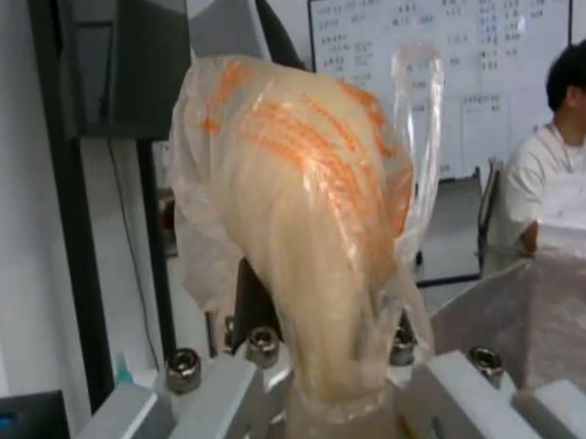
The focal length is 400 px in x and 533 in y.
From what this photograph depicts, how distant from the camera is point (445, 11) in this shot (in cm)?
265.2

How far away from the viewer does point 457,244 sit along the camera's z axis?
295.4 centimetres

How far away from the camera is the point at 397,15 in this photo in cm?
264.1

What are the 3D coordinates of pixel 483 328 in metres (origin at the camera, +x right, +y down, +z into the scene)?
(0.111, 0.048, 0.237)

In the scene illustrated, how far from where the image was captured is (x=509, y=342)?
0.253 m

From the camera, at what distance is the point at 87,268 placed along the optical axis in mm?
733

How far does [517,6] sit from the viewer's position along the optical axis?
8.755ft

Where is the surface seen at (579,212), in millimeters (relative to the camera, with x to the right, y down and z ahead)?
(171, -3, 248)

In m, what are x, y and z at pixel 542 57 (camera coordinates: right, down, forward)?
(1.622, -0.787, 2.724)

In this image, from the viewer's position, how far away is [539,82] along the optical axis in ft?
9.016

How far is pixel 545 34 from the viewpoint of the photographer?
270.1cm

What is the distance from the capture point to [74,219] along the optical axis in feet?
2.336
